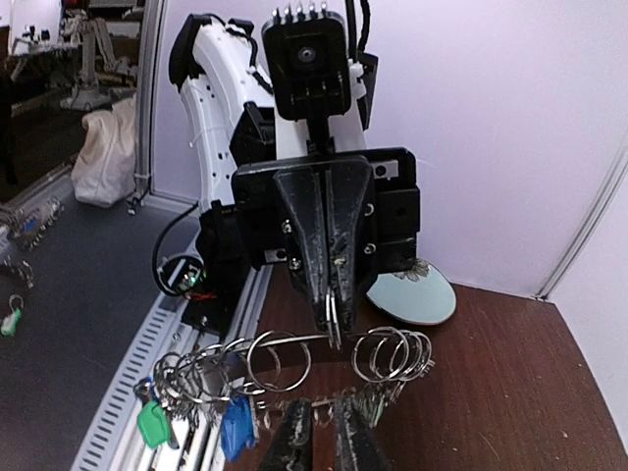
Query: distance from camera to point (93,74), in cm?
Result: 92.3
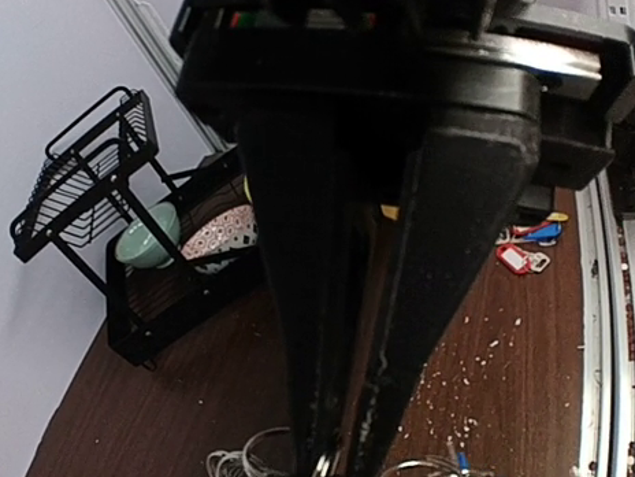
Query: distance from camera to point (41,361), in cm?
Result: 61.1
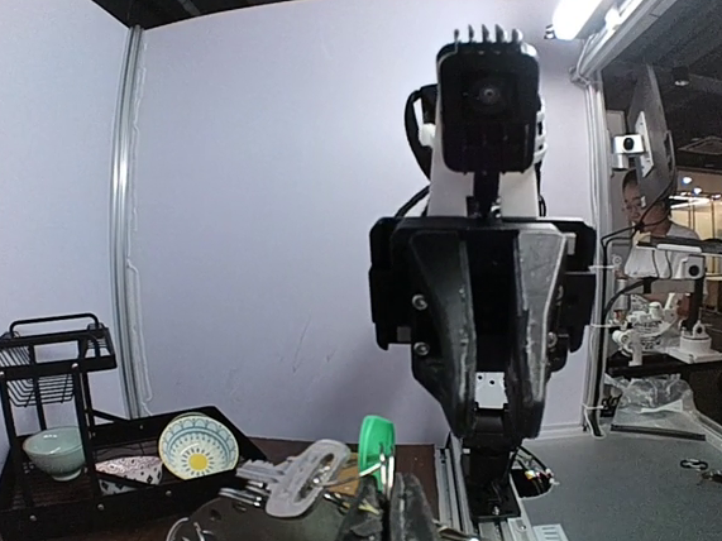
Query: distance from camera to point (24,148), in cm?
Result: 59.3
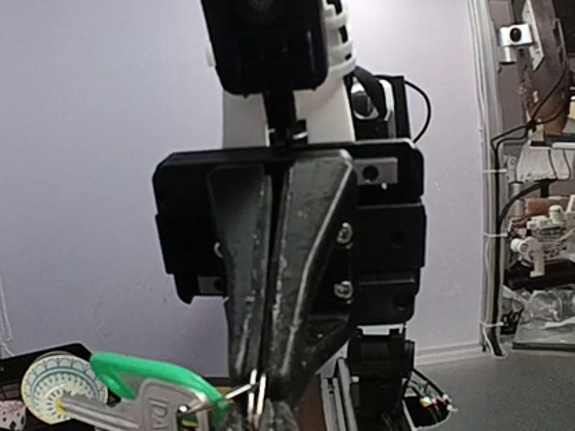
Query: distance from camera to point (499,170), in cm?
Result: 77.2
